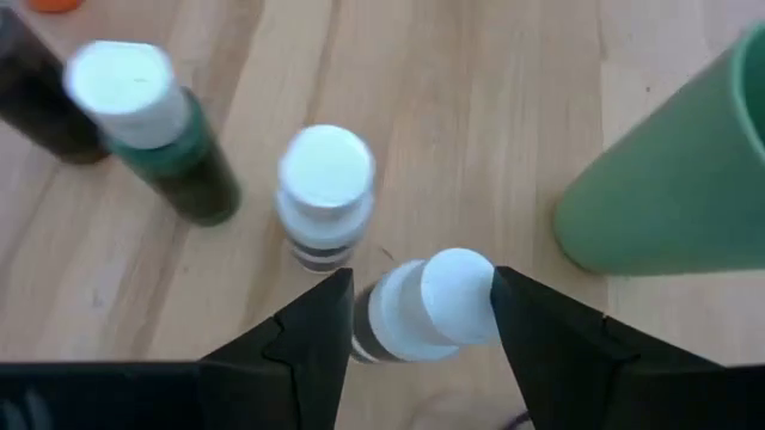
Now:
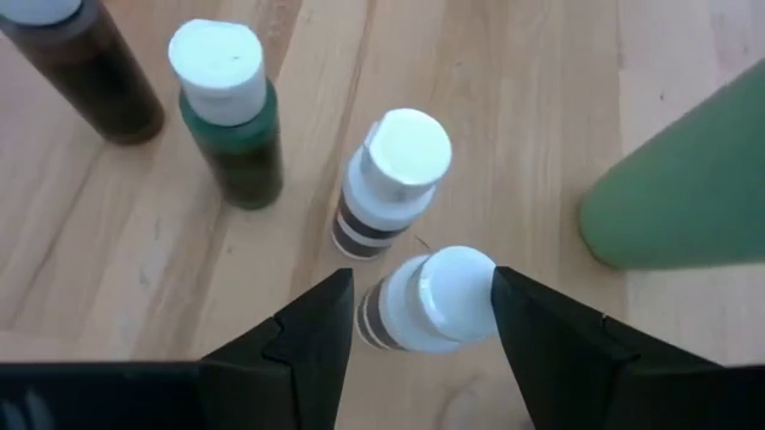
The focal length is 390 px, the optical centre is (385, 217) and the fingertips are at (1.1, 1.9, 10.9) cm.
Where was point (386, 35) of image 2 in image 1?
[351, 41]
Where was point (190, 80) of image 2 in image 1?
[95, 106]
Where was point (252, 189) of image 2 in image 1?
[201, 206]
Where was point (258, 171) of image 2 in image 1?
[200, 190]
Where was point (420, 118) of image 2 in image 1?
[337, 137]
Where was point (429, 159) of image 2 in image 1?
[347, 179]
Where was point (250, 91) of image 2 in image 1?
[161, 113]
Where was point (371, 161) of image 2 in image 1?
[284, 184]
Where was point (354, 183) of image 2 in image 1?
[282, 204]
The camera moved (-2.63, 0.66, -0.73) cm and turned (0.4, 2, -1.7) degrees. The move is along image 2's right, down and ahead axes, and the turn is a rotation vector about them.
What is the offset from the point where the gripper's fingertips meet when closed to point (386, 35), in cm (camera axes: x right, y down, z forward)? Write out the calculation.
Same point in image 1: (351, 41)
Lens distortion: small
With the camera's turn undone = (351, 41) rotated by (-0.4, -2, 1.7) degrees = (343, 43)
Shift in x = 343 − 386 = -43 px
Pixels from centre = 343 − 385 = -42 px
Depth = (focal length × move right − pixels from centre × move ahead) ÷ shift = (390 × (-2.63) − (-42) × (-0.73)) ÷ (-43) = (-1025.7 − 30.66) ÷ (-43) = -1056.36 ÷ (-43) = 24.6 cm
Right of the camera = (x − centre x) × depth ÷ focal length = (386 − 385) × 24.6 ÷ 390 = 0.1 cm
Down from the camera = (y − centre y) × depth ÷ focal length = (35 − 217) × 24.6 ÷ 390 = -11.5 cm
From the fingertips = (right, down, depth) − fingertips = (0.1, -11.5, 24.6) − (1.1, 1.9, 10.9) = (-1.0, -13.4, 13.7) cm
If I closed now, would that point be between the fingertips? no
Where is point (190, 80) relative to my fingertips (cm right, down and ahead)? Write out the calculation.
Same point in image 1: (95, 106)
Lens distortion: small
With the camera's turn undone = (95, 106) rotated by (-0.4, -2, 1.7) degrees = (77, 97)
Shift in x = 77 − 190 = -113 px
Pixels from centre = 77 − 385 = -308 px
Depth = (focal length × move right − pixels from centre × move ahead) ÷ shift = (390 × (-2.63) − (-308) × (-0.73)) ÷ (-113) = (-1025.7 − 224.84) ÷ (-113) = -1250.54 ÷ (-113) = 11.1 cm
Right of the camera = (x − centre x) × depth ÷ focal length = (190 − 385) × 11.1 ÷ 390 = -5.5 cm
Down from the camera = (y − centre y) × depth ÷ focal length = (80 − 217) × 11.1 ÷ 390 = -3.9 cm
From the fingertips = (right, down, depth) − fingertips = (-5.5, -3.9, 11.1) − (1.1, 1.9, 10.9) = (-6.6, -5.8, 0.2) cm
If I closed now, would that point be between the fingertips? no
